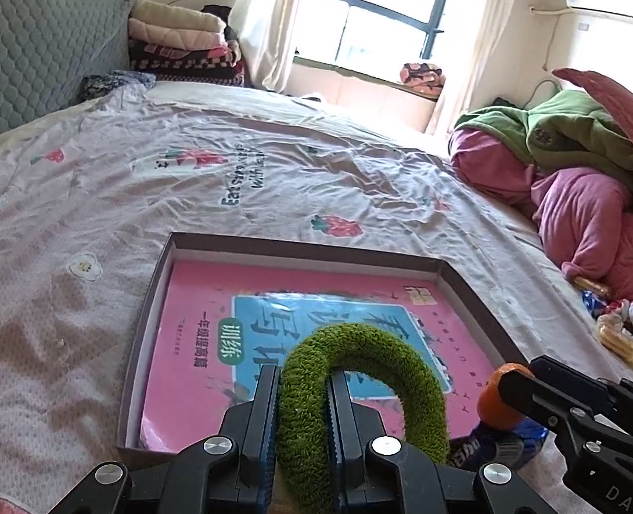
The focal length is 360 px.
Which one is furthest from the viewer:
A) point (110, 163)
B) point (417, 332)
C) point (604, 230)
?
point (604, 230)

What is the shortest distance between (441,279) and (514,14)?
343.5 centimetres

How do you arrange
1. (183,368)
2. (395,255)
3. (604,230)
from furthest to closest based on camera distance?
(604,230), (395,255), (183,368)

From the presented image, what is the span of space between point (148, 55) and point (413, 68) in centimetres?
206.2

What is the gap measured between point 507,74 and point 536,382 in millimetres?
3509

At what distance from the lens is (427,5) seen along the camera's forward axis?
2.870m

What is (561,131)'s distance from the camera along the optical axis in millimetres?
716

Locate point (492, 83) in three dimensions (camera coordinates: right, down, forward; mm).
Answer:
(1584, -1591, 2697)

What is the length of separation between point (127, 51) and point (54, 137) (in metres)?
1.241

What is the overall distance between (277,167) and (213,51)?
54.11 inches

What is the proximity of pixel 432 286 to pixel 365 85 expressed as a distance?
8.916ft

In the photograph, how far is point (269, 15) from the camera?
2099 millimetres

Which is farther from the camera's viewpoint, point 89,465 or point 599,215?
point 599,215

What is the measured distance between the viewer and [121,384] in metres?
0.196

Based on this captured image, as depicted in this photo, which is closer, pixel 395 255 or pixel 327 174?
pixel 395 255

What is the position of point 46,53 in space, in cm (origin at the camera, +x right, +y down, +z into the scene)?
(-75.9, -60.7, 68.2)

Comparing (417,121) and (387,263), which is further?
(417,121)

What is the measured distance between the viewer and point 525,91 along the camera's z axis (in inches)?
108.69

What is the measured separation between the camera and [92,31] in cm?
93.0

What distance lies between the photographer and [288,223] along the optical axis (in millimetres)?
447

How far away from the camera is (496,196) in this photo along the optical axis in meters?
0.896

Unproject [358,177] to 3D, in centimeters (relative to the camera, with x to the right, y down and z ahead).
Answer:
(7.8, -15.1, 66.4)

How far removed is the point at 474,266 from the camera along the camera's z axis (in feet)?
1.562
